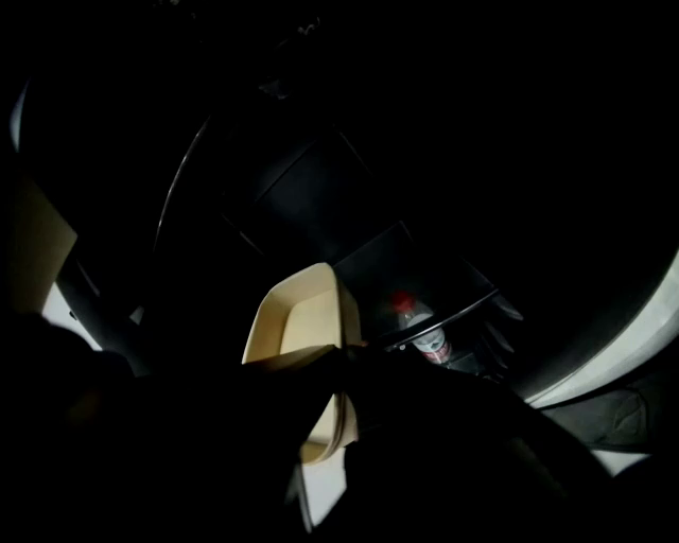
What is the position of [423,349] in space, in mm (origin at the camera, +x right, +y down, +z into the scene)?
(148, 153, 260)

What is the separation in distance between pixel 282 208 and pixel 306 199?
0.048m

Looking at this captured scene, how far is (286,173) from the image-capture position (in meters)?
0.243

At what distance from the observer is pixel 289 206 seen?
0.905ft

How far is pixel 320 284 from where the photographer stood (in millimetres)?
183

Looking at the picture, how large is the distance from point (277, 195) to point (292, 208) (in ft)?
0.118

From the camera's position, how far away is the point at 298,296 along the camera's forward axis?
0.199 meters

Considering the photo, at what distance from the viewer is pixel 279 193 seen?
0.862 feet

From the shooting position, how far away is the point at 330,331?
0.157 metres

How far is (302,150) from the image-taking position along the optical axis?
222 mm

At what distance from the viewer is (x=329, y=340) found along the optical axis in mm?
153

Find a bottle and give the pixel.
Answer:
[416, 321]

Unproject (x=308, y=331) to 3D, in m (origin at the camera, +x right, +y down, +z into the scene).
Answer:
(-0.040, 0.072, 0.171)
